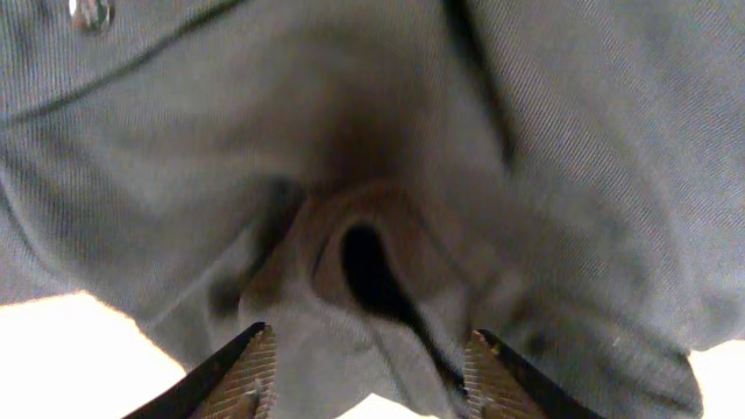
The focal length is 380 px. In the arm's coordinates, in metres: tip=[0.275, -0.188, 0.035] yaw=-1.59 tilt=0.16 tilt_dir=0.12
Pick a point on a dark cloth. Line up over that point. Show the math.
Dark cloth: at (539, 115)
Where the gripper would land: (372, 307)
Gap right in the image ≈ 0.044 m
Gap up in the image ≈ 0.055 m
Image right, in the arm's axes = (cos(yaw), sin(yaw)) = (cos(-1.59), sin(-1.59)) = (-0.019, -1.000)
Image up, in the arm's axes = (-sin(yaw), cos(yaw)) = (1.000, -0.019)
Move = gap right × image right + gap up × image up = 0.044 × (-0.019, -1.000) + 0.055 × (1.000, -0.019) = (0.054, -0.045) m
Goal = tip + move = (0.275, -0.188) + (0.054, -0.045) = (0.329, -0.233) m
Length of the move = √(0.054² + (-0.045)²) = 0.070 m
Lined up to begin with (within 0.02 m)? 0.070 ≥ 0.02, so no
